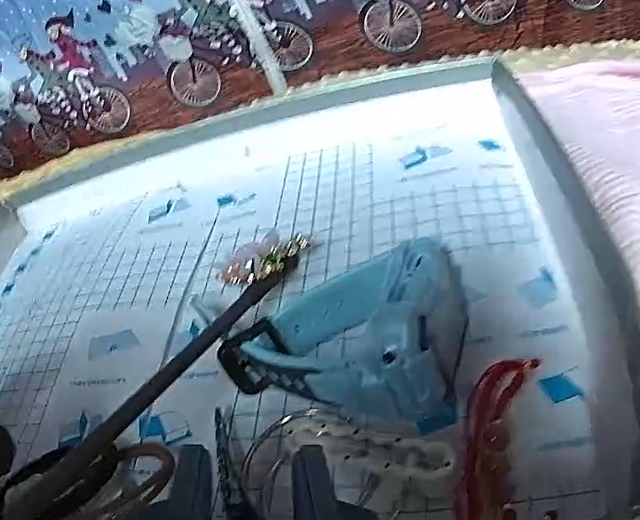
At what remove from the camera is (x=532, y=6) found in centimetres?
79.7

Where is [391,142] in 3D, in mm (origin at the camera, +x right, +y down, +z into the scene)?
(39, -64, 289)

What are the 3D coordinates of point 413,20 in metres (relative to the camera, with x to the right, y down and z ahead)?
(0.161, -0.395, 0.833)

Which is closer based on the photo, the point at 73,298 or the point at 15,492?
the point at 15,492

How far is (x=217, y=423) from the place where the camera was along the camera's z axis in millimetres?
183

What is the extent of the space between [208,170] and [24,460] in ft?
0.64

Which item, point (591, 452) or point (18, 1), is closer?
point (591, 452)

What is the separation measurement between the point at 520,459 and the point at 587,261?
0.07 m

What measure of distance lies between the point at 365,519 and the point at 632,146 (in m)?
0.21

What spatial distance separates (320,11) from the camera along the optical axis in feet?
2.75

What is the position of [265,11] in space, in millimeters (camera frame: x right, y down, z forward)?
(-79, -416, 844)

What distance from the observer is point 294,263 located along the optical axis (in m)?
0.23

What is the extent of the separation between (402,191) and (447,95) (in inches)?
2.78

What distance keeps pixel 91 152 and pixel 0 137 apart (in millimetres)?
758

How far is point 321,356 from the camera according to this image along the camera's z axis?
6.26 inches

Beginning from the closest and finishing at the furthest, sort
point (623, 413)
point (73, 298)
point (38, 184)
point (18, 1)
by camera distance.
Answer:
1. point (623, 413)
2. point (73, 298)
3. point (38, 184)
4. point (18, 1)

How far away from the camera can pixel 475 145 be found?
265 millimetres

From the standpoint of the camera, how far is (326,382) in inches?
6.09

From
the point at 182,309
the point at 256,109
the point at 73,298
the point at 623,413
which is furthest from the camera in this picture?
the point at 256,109

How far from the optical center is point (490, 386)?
6.38 inches

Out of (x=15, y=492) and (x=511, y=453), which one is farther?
(x=15, y=492)

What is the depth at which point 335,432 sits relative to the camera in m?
0.16
